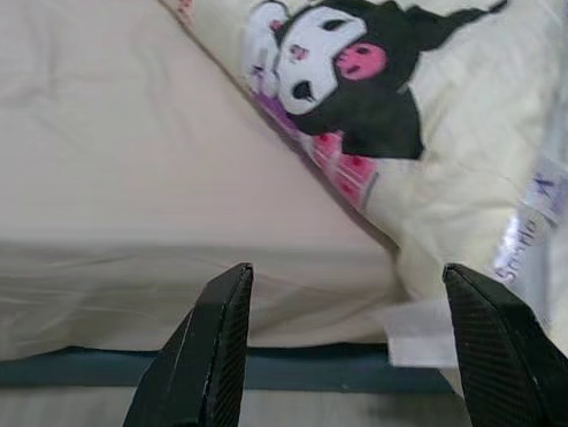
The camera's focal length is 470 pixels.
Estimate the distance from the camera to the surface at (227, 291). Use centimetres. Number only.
9

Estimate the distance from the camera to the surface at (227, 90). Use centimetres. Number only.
50

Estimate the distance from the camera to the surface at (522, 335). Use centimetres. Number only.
8

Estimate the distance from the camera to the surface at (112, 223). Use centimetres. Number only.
41

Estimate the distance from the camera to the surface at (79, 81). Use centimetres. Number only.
51

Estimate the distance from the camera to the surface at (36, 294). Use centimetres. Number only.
44

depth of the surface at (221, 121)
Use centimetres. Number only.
47

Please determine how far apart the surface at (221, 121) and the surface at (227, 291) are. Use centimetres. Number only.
40

